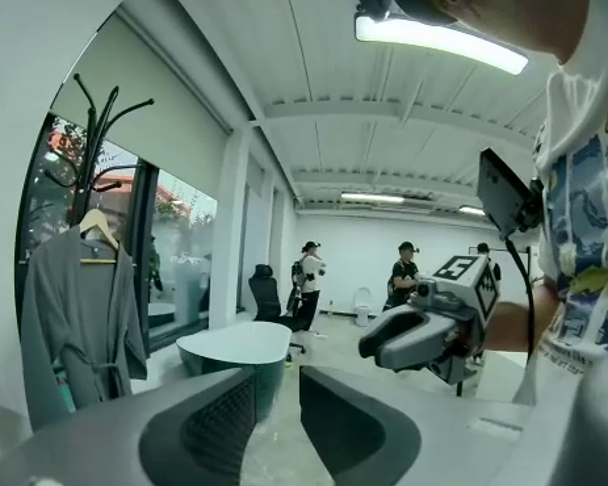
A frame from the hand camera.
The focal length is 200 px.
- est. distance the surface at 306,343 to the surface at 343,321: 1.63 m.
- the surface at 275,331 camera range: 1.76 m.
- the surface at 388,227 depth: 4.41 m.
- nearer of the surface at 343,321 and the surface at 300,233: The surface at 343,321.
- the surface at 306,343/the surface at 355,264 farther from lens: The surface at 355,264.
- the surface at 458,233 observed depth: 4.15 m.
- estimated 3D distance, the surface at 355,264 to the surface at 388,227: 1.12 m.
